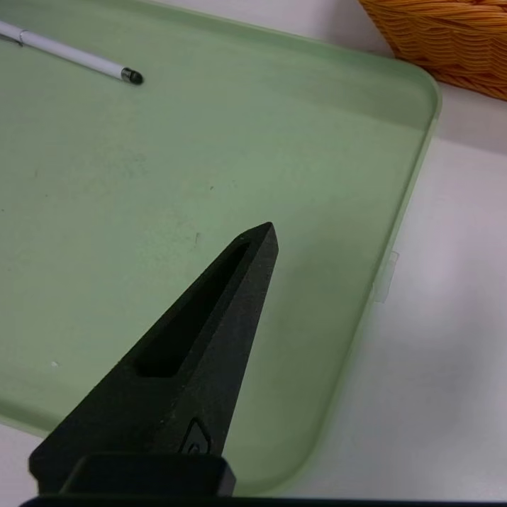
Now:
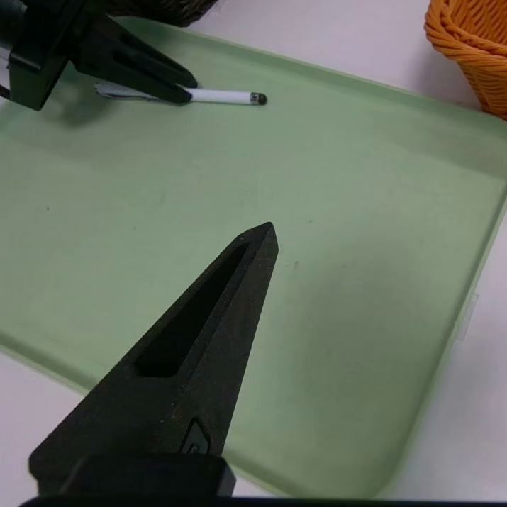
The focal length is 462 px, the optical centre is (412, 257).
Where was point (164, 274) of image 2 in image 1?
[40, 260]
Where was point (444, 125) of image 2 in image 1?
[354, 76]
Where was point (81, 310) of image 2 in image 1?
out of view
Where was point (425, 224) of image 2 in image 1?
[337, 183]
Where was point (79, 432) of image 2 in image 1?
on the gripper
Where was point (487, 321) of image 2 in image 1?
[408, 281]
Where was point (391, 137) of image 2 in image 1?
[296, 92]
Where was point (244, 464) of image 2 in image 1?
hidden
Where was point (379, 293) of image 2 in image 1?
[290, 262]
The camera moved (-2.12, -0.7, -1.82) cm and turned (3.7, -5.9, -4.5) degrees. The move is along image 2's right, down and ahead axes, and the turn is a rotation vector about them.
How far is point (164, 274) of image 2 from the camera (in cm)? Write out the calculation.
Match in image 1: (40, 260)
Lens distortion: small
Corrected for the turn = (40, 260) rotated by (-3.7, 5.9, 4.5) degrees = (112, 263)
Disparity in x = 112 - 164 = -52 px
Pixels from centre = 112 - 412 = -300 px
Depth = (focal length · move right - pixels from centre · move ahead) / disparity = (462 · (-2.12) - (-300) · (-1.82)) / (-52) = (-979.44 - 546) / (-52) = -1525.44 / (-52) = 29.3 cm
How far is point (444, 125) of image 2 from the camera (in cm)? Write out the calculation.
Match in image 1: (354, 76)
Lens distortion: small
Corrected for the turn = (354, 76) rotated by (-3.7, 5.9, 4.5) degrees = (415, 109)
Disparity in x = 415 - 444 = -29 px
Pixels from centre = 415 - 412 = 3 px
Depth = (focal length · move right - pixels from centre · move ahead) / disparity = (462 · (-2.12) - 3 · (-1.82)) / (-29) = (-979.44 - (-5.46)) / (-29) = -973.98 / (-29) = 33.6 cm
